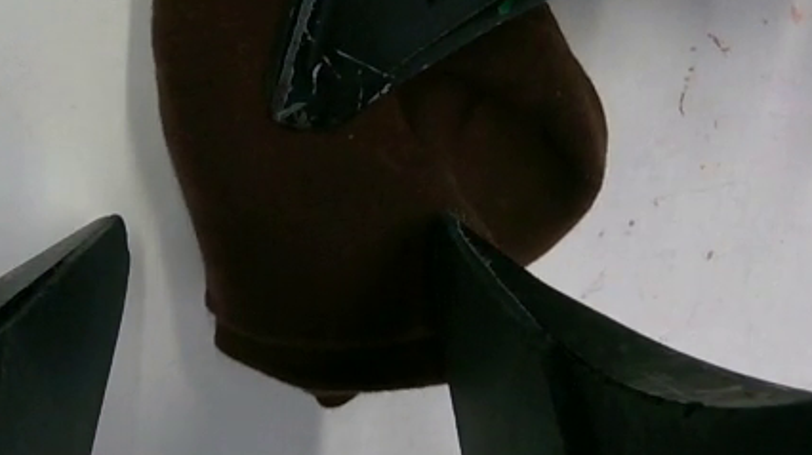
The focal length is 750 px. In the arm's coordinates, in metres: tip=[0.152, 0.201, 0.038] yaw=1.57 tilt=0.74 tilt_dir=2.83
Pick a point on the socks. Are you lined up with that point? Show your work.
Socks: pixel (345, 193)
Where the gripper would land if it went straight down: (276, 235)
Offset right in the picture ~ 0.014 m
Offset up in the picture ~ 0.008 m
Picture right, in the arm's axes = (cos(yaw), sin(yaw)) = (cos(1.57), sin(1.57)) = (0.001, 1.000)
Picture up, in the arm's axes = (-sin(yaw), cos(yaw)) = (-1.000, 0.001)
Move = offset right * picture right + offset up * picture up = 0.014 * (0.001, 1.000) + 0.008 * (-1.000, 0.001) = (-0.008, 0.014) m
Goal = tip + move = (0.152, 0.201) + (-0.008, 0.014) = (0.144, 0.215) m
Length of the move = sqrt((-0.008)**2 + 0.014**2) = 0.016 m
Lined up (within 0.02 m)? 0.016 < 0.02, so yes
